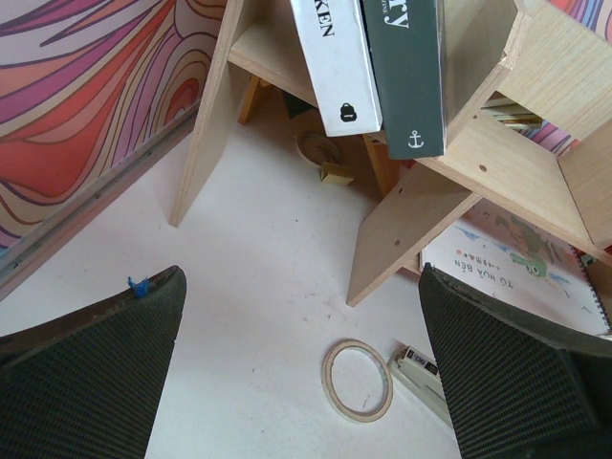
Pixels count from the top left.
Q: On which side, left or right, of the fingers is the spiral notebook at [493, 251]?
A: Right, judging by the image.
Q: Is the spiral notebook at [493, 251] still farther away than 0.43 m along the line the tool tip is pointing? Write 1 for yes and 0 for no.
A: 0
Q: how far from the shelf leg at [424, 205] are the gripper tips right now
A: I'd put it at 0.311 m.
